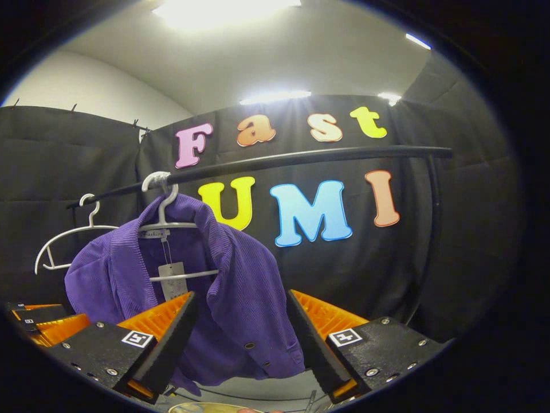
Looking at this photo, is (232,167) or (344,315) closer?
(344,315)

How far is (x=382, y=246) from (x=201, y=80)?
2.753m

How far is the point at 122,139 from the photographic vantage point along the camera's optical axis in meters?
0.937

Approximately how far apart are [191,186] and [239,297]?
0.850 m

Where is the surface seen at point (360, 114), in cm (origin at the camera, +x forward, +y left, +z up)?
(92.4, -56.6, 64.3)

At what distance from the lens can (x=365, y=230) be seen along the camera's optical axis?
2.589ft

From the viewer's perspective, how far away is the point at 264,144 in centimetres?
95.2

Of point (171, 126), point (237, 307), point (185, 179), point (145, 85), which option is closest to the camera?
point (185, 179)

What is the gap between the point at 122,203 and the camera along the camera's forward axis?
0.919 meters

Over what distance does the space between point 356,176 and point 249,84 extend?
2.295 metres

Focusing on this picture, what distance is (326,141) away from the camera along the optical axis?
908 mm

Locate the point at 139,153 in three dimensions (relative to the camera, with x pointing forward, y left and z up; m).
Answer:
(1.042, 0.995, 0.473)

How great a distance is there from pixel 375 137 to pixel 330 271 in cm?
85.5

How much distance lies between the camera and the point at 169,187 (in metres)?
0.257

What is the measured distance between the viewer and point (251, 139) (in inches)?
38.28

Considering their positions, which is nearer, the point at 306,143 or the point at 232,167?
the point at 232,167

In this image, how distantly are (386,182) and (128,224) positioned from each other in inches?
40.32

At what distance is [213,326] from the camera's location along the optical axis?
0.277 m

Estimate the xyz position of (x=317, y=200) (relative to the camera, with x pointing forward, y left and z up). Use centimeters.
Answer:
(83.6, -20.0, 3.2)

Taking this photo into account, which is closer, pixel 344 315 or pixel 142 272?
pixel 344 315

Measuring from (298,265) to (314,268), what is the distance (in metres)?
0.076

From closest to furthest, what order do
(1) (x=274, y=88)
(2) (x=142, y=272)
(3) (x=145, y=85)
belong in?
(2) (x=142, y=272)
(3) (x=145, y=85)
(1) (x=274, y=88)

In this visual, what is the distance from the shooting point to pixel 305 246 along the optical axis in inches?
31.46
